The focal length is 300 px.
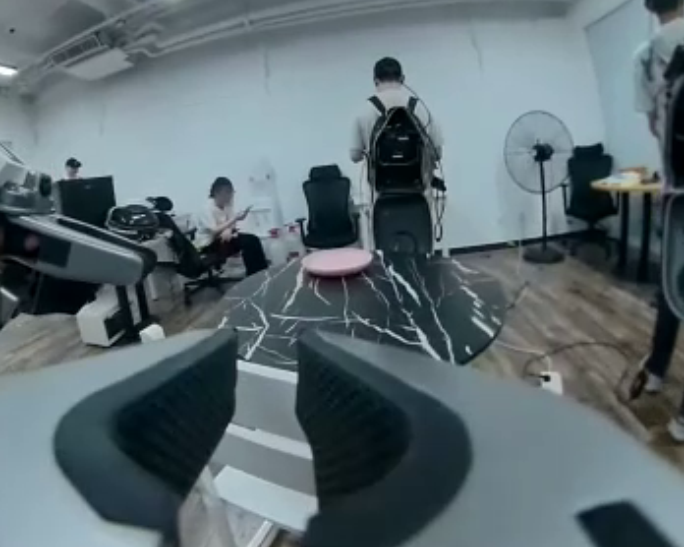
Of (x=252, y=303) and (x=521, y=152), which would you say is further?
(x=521, y=152)

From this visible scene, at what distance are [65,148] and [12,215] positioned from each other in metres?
5.040

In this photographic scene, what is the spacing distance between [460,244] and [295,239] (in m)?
1.764

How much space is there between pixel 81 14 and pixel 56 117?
195.0cm

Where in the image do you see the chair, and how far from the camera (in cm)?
[329, 207], 299.8 cm

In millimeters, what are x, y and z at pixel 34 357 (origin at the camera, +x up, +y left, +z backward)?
(-745, 2008, -1422)

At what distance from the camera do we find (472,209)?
313.9 cm

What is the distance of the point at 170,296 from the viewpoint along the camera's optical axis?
2.625 m

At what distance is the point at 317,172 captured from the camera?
9.827 ft

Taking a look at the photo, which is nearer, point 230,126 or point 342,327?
point 342,327

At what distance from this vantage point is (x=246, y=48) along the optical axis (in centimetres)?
259.5

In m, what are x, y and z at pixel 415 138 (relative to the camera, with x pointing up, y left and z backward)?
(0.755, -0.458, -1.647)

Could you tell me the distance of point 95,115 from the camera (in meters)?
2.794

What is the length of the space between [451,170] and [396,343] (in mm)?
2851

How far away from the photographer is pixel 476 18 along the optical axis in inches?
97.93

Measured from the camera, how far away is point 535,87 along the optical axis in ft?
8.828

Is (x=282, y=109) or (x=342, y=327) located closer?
(x=342, y=327)

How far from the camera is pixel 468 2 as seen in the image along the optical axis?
2428 millimetres
